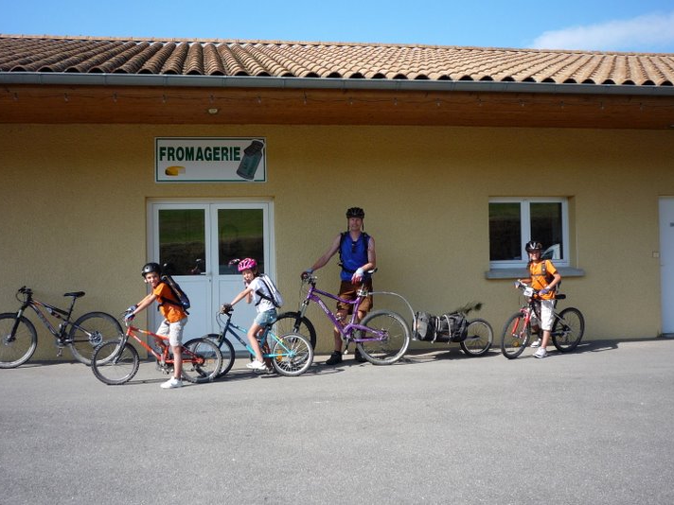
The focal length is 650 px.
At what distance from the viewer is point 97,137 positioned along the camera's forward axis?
28.5 ft

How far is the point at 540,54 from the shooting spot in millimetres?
11990

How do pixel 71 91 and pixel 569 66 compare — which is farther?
pixel 569 66

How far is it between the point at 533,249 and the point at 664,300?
300 cm

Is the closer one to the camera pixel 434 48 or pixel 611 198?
pixel 611 198

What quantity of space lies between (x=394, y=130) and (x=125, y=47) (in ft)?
14.5

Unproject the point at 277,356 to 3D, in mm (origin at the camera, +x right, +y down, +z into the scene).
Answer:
(-687, 1202, 7470)

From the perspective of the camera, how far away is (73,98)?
24.3ft

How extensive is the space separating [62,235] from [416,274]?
4.92 meters

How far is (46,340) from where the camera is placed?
8.61m

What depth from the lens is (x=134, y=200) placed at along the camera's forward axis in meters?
8.75

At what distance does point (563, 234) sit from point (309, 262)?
398cm

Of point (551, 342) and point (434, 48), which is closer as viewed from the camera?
point (551, 342)

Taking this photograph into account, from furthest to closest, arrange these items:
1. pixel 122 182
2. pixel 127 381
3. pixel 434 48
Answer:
pixel 434 48 → pixel 122 182 → pixel 127 381

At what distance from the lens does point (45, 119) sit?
8.38 m

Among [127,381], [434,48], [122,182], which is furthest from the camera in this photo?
[434,48]

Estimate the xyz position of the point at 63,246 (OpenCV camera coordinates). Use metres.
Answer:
(-3.70, -0.08, 8.65)

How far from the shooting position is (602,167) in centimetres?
985

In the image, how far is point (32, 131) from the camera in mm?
8578

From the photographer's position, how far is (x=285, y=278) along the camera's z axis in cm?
902

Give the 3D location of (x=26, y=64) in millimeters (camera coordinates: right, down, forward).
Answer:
(-3506, -2125, 7220)

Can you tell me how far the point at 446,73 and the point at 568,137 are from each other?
2.85 meters

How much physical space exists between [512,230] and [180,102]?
5.20 meters
